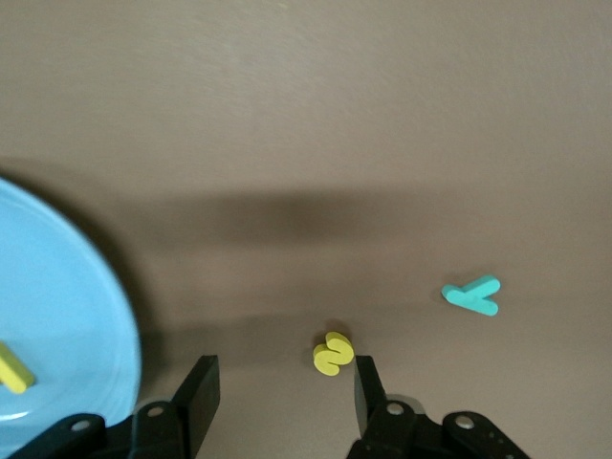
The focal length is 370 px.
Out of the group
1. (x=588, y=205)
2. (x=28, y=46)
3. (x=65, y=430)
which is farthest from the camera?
(x=588, y=205)

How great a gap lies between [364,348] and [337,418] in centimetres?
5.3

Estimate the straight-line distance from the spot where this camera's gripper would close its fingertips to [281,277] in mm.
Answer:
61

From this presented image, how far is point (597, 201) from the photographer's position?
0.699ft

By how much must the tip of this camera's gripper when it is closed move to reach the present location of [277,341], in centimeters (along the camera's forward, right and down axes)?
(5.8, -0.8, 0.3)

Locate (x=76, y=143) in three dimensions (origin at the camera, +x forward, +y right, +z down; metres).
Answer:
(0.186, -0.117, -0.045)

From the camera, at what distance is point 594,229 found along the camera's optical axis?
21.8 centimetres

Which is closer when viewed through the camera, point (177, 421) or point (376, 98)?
point (177, 421)

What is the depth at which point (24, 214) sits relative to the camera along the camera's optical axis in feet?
0.609

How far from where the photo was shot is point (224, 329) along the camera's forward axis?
0.218 metres

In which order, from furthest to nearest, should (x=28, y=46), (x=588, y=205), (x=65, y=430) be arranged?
(x=588, y=205), (x=28, y=46), (x=65, y=430)

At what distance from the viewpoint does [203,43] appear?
0.586 feet

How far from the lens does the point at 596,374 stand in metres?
0.245

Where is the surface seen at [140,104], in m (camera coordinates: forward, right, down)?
(0.184, -0.084, -0.064)

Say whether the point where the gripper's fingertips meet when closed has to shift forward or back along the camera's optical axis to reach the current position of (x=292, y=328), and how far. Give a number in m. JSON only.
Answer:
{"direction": "forward", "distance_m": 0.057}

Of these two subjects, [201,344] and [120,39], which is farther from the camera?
[201,344]

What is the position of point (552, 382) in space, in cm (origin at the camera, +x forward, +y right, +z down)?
(24.4, 16.2, 9.9)

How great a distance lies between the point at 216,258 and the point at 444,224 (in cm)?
13.0

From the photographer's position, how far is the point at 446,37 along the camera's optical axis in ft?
0.608

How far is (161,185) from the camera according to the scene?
19.4 centimetres

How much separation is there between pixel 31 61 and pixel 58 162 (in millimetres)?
47

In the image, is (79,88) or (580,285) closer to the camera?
(79,88)

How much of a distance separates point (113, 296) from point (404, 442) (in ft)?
0.488

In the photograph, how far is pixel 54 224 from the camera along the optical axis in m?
0.171

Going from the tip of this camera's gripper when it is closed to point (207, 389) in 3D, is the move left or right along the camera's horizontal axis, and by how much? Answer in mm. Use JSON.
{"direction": "left", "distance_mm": 29}

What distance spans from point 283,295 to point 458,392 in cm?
13.5

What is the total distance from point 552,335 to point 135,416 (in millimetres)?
242
